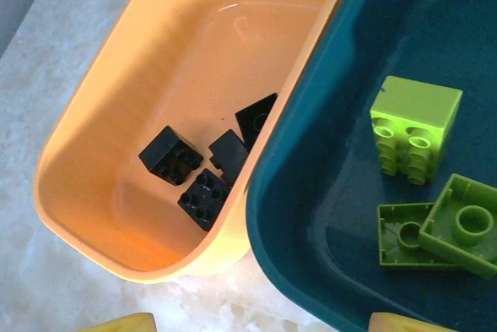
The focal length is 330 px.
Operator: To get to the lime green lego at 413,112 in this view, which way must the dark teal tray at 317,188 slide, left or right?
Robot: Right
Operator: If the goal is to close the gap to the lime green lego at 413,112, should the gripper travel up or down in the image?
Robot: Up
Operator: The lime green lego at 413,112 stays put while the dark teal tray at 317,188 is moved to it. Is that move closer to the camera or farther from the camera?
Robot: Closer
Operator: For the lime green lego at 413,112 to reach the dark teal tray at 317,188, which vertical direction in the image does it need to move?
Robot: Down
